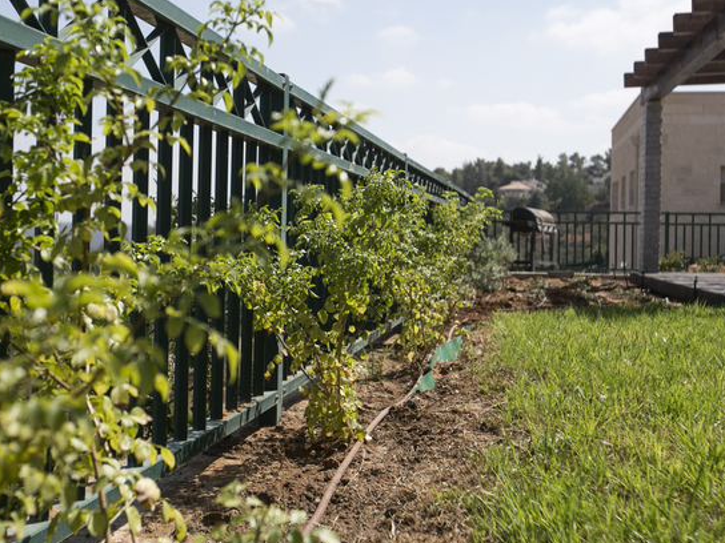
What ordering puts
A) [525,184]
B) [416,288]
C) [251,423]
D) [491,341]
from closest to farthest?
[251,423]
[416,288]
[491,341]
[525,184]

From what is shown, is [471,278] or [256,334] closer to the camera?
[256,334]

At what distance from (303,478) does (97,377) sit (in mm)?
1657

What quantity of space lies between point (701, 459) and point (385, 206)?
161cm

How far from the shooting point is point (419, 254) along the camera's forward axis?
3773 mm

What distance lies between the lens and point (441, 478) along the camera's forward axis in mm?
2441

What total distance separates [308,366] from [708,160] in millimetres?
18697

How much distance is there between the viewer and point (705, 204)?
61.3 feet

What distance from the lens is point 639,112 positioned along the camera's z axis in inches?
729

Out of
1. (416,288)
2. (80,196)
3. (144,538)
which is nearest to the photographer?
(80,196)

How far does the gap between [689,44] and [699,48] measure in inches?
21.3

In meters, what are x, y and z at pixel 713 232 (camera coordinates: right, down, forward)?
(9.97, -1.13, 18.63)

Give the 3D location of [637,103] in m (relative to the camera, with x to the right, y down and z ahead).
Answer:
(8.01, -4.92, 18.91)

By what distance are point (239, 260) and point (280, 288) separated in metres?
0.29

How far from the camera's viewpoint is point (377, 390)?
4067 mm

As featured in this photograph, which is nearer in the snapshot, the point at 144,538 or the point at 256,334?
the point at 144,538

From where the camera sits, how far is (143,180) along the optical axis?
216 cm

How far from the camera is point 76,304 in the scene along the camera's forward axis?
1.07 metres

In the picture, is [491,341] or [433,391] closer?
[433,391]

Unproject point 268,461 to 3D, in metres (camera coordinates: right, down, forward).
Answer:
(-0.40, 0.81, 2.82)

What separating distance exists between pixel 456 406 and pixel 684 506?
1454 millimetres

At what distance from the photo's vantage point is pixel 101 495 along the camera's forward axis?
126 cm

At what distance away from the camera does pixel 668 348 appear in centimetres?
415
